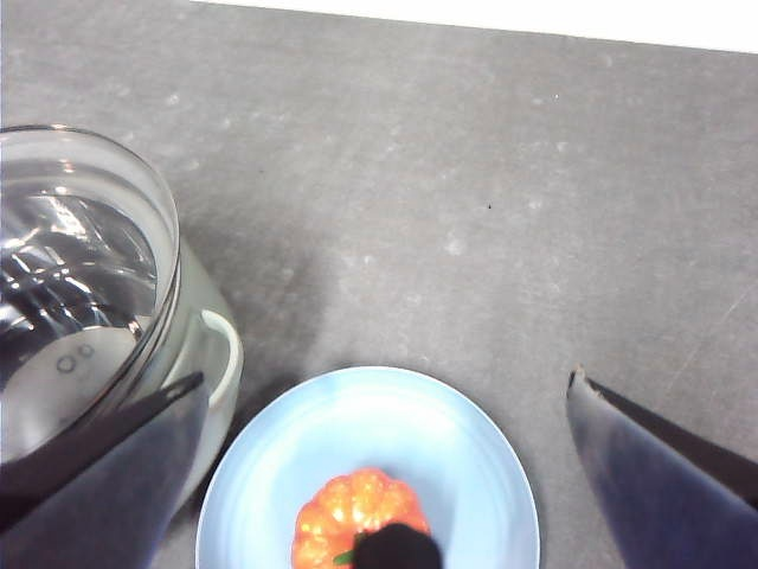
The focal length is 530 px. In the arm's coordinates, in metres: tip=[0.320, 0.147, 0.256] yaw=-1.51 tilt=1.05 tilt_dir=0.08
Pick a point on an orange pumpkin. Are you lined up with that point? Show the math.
Orange pumpkin: at (359, 503)
Spot straight below the gripper: (393, 553)
Error right in the image ≈ -0.018 m
Error up in the image ≈ 0.023 m
Image right, in the arm's axes = (cos(yaw), sin(yaw)) = (cos(-1.51), sin(-1.51)) = (0.061, -0.998)
Image up, in the arm's axes = (-sin(yaw), cos(yaw)) = (0.998, 0.061)
Move = error right × image right + error up × image up = -0.018 × (0.061, -0.998) + 0.023 × (0.998, 0.061) = (0.022, 0.019) m
Target = tip + move = (0.320, 0.147) + (0.022, 0.019) = (0.342, 0.166) m
Distance to move = √(0.022² + 0.019²) = 0.029 m
Lined up (within 0.02 m)? 0.029 ≥ 0.02, so no
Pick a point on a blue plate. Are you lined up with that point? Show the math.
Blue plate: at (398, 421)
Spot straight below the gripper: (393, 553)
Error right in the image ≈ 0.003 m
Error up in the image ≈ 0.089 m
Image right, in the arm's axes = (cos(yaw), sin(yaw)) = (cos(-1.51), sin(-1.51)) = (0.061, -0.998)
Image up, in the arm's axes = (-sin(yaw), cos(yaw)) = (0.998, 0.061)
Move = error right × image right + error up × image up = 0.003 × (0.061, -0.998) + 0.089 × (0.998, 0.061) = (0.089, 0.002) m
Target = tip + move = (0.320, 0.147) + (0.089, 0.002) = (0.409, 0.149) m
Distance to move = √(0.089² + 0.002²) = 0.089 m
Lined up (within 0.02 m)? 0.089 ≥ 0.02, so no
